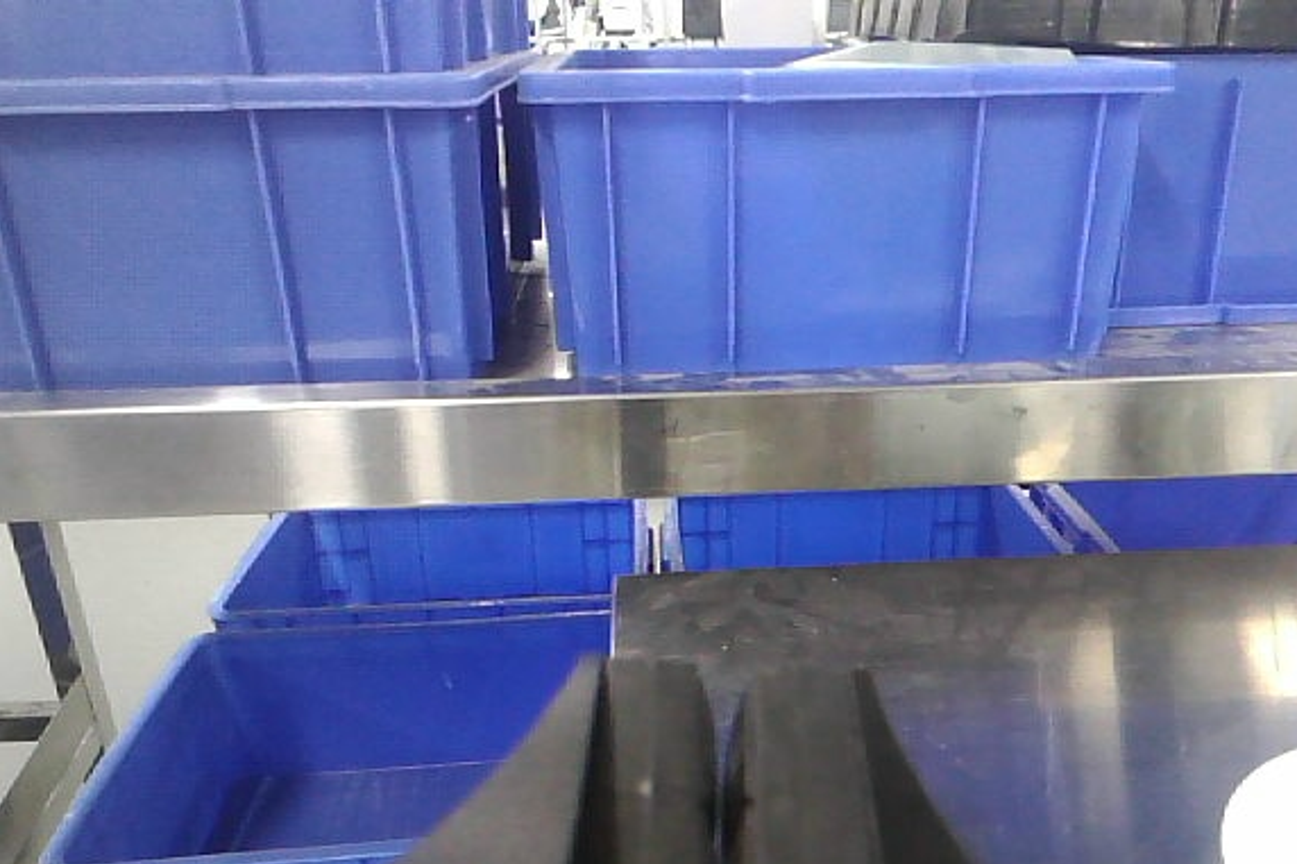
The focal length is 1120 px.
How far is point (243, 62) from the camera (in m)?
0.573
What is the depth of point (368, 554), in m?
1.608
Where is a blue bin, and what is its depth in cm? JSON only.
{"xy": [753, 214], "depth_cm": 61.0}
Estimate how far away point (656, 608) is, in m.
0.599
